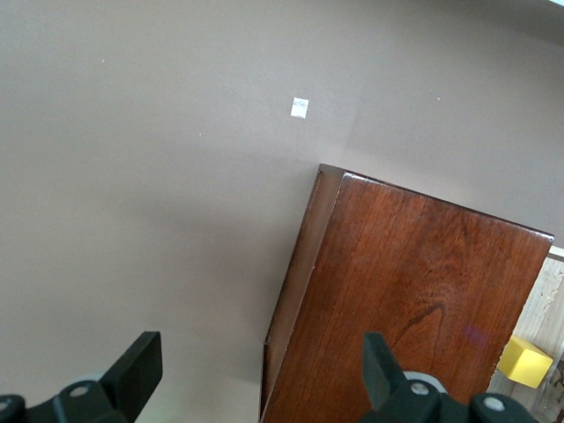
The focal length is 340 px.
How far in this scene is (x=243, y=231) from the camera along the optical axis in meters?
0.584

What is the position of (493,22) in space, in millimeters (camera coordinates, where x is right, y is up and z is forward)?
(333, 307, 539)

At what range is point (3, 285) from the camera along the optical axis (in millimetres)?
584

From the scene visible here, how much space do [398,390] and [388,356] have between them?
1.8 cm

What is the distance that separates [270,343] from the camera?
1.778ft

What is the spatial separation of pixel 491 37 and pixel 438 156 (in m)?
0.202

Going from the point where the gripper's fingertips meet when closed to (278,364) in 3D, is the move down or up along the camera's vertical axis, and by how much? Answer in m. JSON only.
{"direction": "down", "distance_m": 0.119}

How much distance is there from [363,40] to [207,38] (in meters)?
0.245

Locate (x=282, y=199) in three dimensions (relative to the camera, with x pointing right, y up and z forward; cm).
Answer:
(-0.4, 2.7, 57.8)

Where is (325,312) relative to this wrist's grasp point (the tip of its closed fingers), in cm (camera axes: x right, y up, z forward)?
(5.7, -4.8, 22.5)

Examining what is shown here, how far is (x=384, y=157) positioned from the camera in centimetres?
57.2

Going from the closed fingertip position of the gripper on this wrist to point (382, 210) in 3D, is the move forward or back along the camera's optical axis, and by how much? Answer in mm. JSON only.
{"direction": "forward", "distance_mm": 207}

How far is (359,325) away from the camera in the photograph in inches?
15.51

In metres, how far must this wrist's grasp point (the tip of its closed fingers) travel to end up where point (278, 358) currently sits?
0.296

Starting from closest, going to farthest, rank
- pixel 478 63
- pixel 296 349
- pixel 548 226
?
pixel 296 349
pixel 478 63
pixel 548 226

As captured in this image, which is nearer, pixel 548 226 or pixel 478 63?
pixel 478 63

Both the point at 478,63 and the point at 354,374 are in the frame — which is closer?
the point at 354,374

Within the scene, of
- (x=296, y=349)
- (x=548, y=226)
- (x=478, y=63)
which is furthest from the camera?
(x=548, y=226)

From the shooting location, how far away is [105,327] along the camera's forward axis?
60.5cm

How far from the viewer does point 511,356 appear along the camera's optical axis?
47.1 cm

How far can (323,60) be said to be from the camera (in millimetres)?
540

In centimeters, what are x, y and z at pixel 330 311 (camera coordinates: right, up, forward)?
(5.3, -11.0, 38.9)

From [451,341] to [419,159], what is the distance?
0.986 ft

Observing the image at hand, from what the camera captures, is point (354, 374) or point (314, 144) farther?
point (314, 144)

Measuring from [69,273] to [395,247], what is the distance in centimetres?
54.0

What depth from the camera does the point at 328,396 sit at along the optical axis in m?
0.409

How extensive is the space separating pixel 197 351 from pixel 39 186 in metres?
0.389
